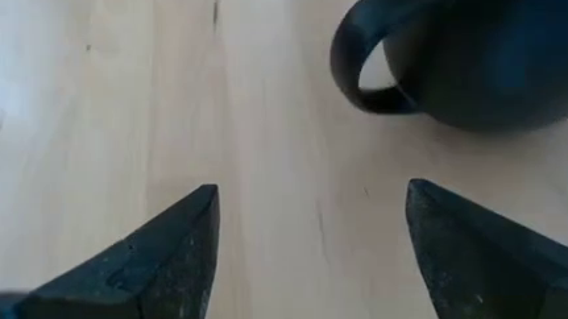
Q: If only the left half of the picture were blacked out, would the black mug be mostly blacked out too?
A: No
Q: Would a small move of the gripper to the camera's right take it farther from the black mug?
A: No
